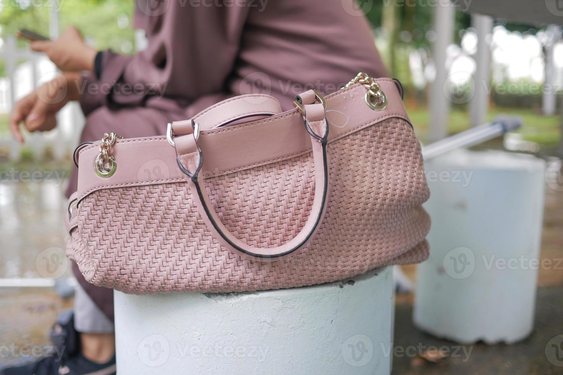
i need the depth for the handbag leather strap loop at pixel 318,203
Use mm. Number only.
734

Estimate how far the point at 198,274 lies from the handbag leather strap loop at pixel 318,203 in the physical scene. Use mm. Number only.
142

Is the metal handle buckle at pixel 172,135 nearer than 400 millimeters to the camera or not?
No.

What's the distance between the metal handle buckle at pixel 172,135 and the pink handbag at pixel 255,196 (mm)? Number only.
107

From this vantage point, how far off is the pink handbag (mm)? Number only.
757

the point at 198,274 vs the point at 262,16, which is further away
point at 262,16

camera to the point at 394,100 distance pls
Use mm. Number only.
821

How far is the point at 394,100 from the point at 262,16 (mm)? Number only.
202

